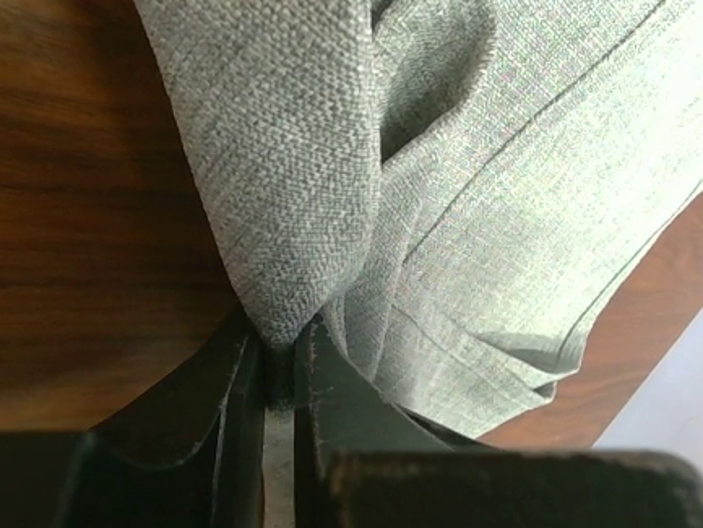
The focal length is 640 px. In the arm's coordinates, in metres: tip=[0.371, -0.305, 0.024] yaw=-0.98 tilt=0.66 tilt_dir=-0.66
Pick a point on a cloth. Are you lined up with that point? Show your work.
Cloth: at (453, 91)
Going straight down, the gripper lands at: (259, 290)
Offset right in the picture: about 0.055 m
Offset up in the picture: about 0.039 m
Picture right, in the arm's axes = (cos(yaw), sin(yaw)) = (cos(-0.98), sin(-0.98)) = (0.557, -0.830)
Picture up, in the arm's axes = (-sin(yaw), cos(yaw)) = (0.830, 0.557)
Move = offset right * picture right + offset up * picture up = 0.055 * (0.557, -0.830) + 0.039 * (0.830, 0.557) = (0.063, -0.024) m
New position = tip + move = (0.371, -0.305) + (0.063, -0.024) = (0.434, -0.329) m
Distance to move = sqrt(0.063^2 + (-0.024)^2) = 0.067 m
Lined up (within 0.02 m)? 0.067 >= 0.02, so no
